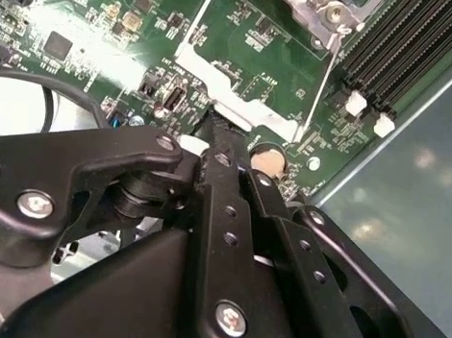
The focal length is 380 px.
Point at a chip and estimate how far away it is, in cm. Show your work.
Location: (57, 47)
Edges: (47, 40), (68, 52)
Span in pixels = sqrt((68 - 47)**2 + (52 - 40)**2) = 24 px
True span ~ 1.1 cm
Distance from the camera = focal length * true span / span in pixels = 380 * 1.1 / 24 = 17.4 cm
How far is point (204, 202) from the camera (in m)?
0.09
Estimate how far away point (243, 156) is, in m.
0.14
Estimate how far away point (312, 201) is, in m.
0.23
